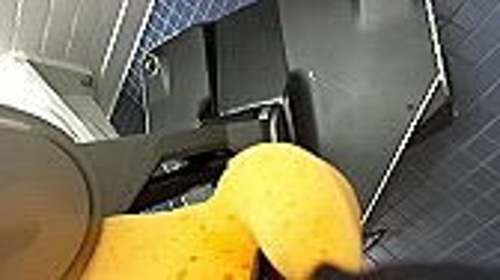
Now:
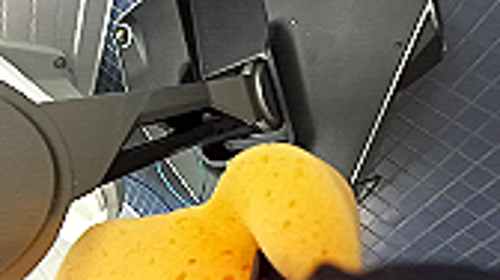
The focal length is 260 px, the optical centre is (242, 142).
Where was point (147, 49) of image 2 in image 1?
[171, 80]
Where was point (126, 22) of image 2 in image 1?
[155, 53]
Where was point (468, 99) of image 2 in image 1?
[479, 160]
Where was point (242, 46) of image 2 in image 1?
[261, 88]
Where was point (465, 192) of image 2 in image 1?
[474, 253]
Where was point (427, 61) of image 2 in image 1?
[438, 123]
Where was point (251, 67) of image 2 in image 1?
[268, 111]
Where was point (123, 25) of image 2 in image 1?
[151, 54]
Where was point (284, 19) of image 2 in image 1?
[303, 69]
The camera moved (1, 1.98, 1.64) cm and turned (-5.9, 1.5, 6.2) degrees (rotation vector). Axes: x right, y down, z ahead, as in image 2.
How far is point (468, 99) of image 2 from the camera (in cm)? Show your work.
Match in image 1: (479, 160)
Lens distortion: small
Without the rotation = (479, 160) rotated by (5.9, -1.5, -6.2) degrees = (467, 108)
Shift in y = 108 - 99 = 9 px, too small to triangulate
Estimated depth ~ 60.3 cm
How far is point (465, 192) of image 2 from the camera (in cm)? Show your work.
Match in image 1: (474, 253)
Lens distortion: small
Without the rotation = (474, 253) rotated by (5.9, -1.5, -6.2) degrees = (464, 197)
Shift in y = 197 - 192 = 5 px, too small to triangulate
Estimated depth ~ 66.4 cm
